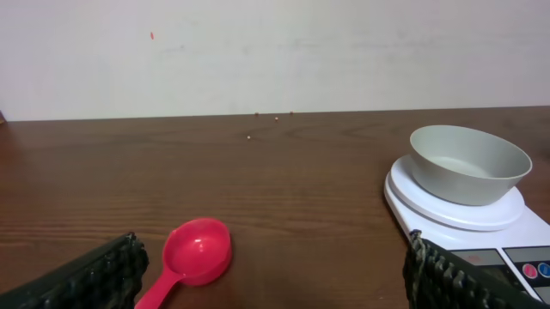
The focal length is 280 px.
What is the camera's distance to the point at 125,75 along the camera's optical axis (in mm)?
550

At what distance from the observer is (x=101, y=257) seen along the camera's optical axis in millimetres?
78

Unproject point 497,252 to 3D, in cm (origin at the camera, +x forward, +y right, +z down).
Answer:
(26.3, 21.0, 9.4)

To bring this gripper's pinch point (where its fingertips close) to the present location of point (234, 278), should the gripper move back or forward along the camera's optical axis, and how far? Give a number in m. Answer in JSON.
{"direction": "forward", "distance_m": 0.173}

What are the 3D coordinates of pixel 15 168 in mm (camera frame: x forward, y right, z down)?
(434, -411, 22)

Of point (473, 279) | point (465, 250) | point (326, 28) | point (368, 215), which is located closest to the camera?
point (473, 279)

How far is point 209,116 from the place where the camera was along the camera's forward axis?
597 mm

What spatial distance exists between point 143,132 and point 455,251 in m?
0.524

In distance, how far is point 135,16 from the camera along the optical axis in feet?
1.629

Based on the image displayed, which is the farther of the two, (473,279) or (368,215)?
(368,215)

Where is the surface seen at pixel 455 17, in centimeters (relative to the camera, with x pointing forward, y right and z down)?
(51.7, 33.5, -25.7)

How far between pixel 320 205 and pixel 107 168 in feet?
1.084

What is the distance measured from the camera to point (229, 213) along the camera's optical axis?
0.345m

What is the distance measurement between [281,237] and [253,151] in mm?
192

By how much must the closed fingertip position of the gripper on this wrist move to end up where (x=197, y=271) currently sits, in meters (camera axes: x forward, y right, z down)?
(0.176, -0.077, 0.081)

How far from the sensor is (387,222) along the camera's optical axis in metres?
0.326

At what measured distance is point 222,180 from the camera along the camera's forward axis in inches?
15.76

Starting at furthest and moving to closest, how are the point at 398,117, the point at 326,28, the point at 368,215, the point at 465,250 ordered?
the point at 398,117
the point at 326,28
the point at 368,215
the point at 465,250

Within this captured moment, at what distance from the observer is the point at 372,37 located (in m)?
0.533

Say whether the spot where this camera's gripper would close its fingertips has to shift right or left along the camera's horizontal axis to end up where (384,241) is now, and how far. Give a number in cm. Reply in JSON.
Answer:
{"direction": "right", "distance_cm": 11.8}

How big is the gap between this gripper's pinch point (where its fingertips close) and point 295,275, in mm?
195

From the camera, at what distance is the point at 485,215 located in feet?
0.934

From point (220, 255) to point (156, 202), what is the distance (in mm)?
134

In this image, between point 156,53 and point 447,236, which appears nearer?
point 447,236

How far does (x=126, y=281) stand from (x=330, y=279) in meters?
0.216

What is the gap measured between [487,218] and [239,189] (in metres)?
0.287

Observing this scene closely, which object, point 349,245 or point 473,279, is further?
point 349,245
